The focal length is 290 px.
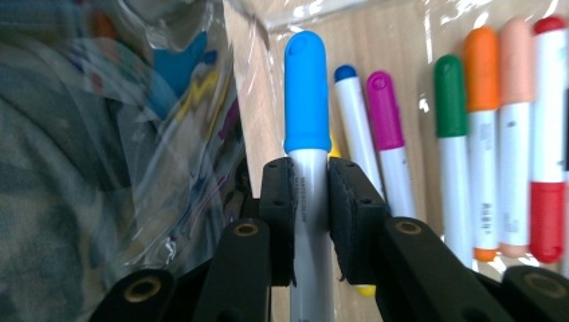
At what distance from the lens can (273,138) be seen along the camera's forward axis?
201 mm

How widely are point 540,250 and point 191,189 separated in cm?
24.3

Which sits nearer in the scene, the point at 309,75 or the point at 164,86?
the point at 309,75

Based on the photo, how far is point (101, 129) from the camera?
23.1cm

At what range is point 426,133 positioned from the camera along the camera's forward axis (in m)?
0.182

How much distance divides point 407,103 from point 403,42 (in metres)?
0.038

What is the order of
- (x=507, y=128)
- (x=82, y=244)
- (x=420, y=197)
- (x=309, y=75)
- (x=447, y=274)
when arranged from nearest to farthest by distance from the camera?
(x=447, y=274) < (x=309, y=75) < (x=507, y=128) < (x=420, y=197) < (x=82, y=244)

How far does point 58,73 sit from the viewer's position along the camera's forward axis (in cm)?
23.9

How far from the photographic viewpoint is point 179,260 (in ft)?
0.794

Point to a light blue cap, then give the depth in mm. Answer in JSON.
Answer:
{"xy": [306, 121], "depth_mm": 97}

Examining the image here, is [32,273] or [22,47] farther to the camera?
[22,47]

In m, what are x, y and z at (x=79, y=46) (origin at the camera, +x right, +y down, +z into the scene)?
(-0.185, -0.104, 0.262)

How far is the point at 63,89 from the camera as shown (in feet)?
0.760

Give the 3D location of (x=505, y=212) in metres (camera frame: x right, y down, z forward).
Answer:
(0.126, 0.030, 0.165)

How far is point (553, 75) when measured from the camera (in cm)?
15.5

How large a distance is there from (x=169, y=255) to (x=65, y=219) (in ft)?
0.259

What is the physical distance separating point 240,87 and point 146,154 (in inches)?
4.04

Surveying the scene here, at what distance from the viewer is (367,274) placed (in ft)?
0.246
